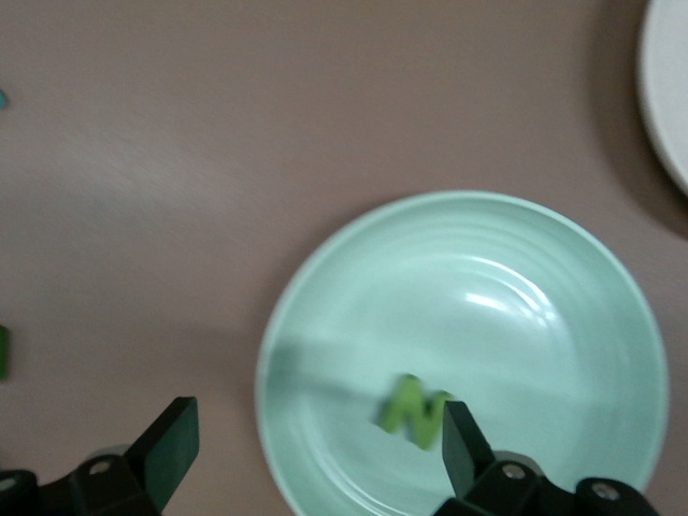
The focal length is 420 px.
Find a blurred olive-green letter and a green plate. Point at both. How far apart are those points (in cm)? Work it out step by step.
Blurred olive-green letter: pixel (411, 409), depth ≈ 21.0 cm
Green plate: pixel (558, 269), depth ≈ 21.1 cm
Offset across the image ≈ 10.3 cm
Depth offset = 21.1 − 21.0 = 0.1 cm
Total distance = √(offset across the image² + depth offset²) = √(10.3² + 0.1²) = 10.3 cm
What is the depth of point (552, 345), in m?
0.220
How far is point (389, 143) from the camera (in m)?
0.223
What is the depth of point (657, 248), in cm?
22.6
